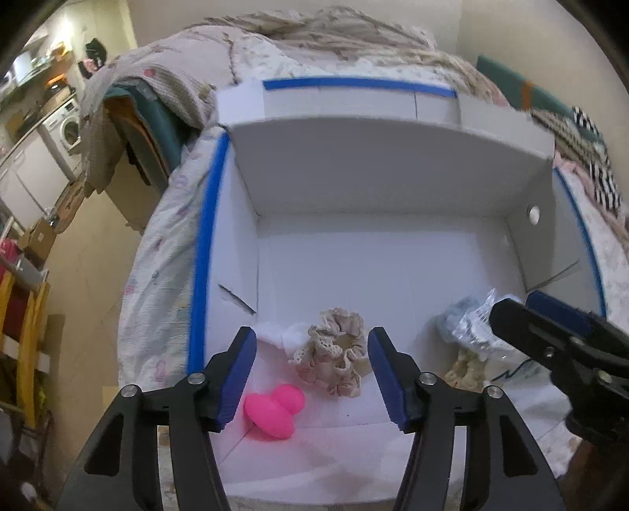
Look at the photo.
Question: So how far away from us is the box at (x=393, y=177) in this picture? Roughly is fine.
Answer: 20 cm

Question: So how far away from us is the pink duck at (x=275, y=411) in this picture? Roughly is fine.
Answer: 15 cm

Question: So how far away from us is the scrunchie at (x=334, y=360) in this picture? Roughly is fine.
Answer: 16 cm

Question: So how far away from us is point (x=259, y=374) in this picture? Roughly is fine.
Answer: 20 cm

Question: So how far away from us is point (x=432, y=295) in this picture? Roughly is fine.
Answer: 22 cm

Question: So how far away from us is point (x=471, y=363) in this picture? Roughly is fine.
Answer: 17 cm

